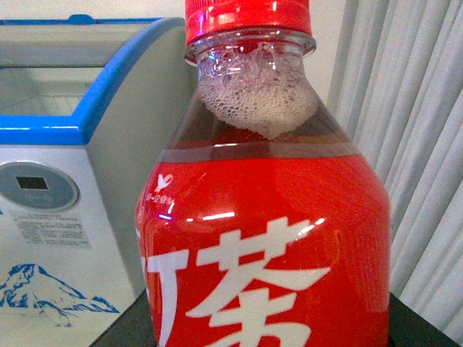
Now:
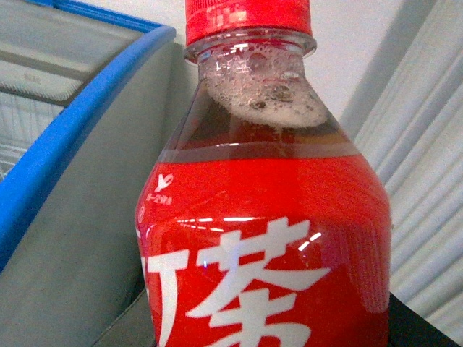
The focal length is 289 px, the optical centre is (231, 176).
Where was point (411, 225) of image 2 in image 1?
[389, 81]
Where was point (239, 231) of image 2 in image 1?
moved
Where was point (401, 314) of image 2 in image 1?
on the gripper
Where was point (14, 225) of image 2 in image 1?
[98, 97]
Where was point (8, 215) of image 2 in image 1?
[94, 93]
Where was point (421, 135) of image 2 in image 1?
[385, 11]
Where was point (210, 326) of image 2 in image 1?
moved
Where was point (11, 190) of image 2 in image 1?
[93, 85]
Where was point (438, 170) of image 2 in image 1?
[397, 26]
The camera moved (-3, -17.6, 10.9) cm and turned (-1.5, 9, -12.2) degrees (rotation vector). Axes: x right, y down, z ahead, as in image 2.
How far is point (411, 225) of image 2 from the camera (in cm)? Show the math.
Same point in image 1: (389, 81)
Lens distortion: small
With the camera's turn undone = (389, 81) rotated by (1.5, -9, 12.2) degrees = (351, 109)
Disparity in y = 109 - 225 = -116 px
Pixels from centre = 109 - 176 = -67 px
Depth = (focal length · move down - pixels from centre · move ahead) / disparity = (289 · (-17.6) - (-67) · 10.9) / (-116) = (-5086.4 - (-730.3)) / (-116) = -4356.1 / (-116) = 37.6 cm
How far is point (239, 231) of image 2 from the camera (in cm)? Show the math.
Same point in image 1: it moved, so can't triangulate
Depth by eye ≈ 6.0 cm
